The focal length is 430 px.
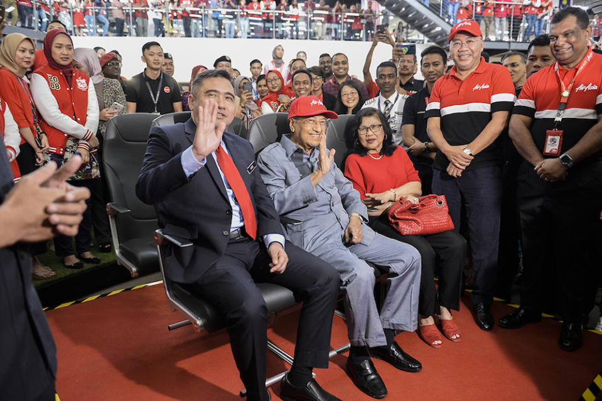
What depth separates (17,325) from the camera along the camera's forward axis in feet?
2.88

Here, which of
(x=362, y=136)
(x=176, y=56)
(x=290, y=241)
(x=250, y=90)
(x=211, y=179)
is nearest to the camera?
(x=211, y=179)

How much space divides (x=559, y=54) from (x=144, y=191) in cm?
237

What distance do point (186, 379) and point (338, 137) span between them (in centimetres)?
183

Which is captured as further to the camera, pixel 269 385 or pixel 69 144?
pixel 69 144

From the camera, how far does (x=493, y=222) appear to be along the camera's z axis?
2.80 meters

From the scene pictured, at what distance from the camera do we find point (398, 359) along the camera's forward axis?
2320mm

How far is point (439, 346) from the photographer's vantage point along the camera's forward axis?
8.29 feet

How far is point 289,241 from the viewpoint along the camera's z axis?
2336 millimetres

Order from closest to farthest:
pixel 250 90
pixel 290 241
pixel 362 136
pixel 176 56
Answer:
pixel 290 241 → pixel 362 136 → pixel 250 90 → pixel 176 56

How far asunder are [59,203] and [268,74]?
4.30 meters

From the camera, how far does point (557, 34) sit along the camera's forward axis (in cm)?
245

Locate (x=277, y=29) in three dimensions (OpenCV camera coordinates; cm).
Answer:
(-66, -475, 1198)

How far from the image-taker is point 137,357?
243 centimetres

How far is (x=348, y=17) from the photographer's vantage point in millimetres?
12078

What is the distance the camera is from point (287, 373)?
2027mm

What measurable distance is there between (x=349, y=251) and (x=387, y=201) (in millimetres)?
587

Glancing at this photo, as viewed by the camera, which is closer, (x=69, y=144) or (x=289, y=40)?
(x=69, y=144)

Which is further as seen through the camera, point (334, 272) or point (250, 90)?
point (250, 90)

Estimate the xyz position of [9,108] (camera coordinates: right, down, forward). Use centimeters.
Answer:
(-202, -63, 298)

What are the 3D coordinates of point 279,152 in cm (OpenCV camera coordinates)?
(-12, -27, 247)

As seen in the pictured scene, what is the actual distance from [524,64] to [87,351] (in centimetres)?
391

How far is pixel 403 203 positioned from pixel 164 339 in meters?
1.69
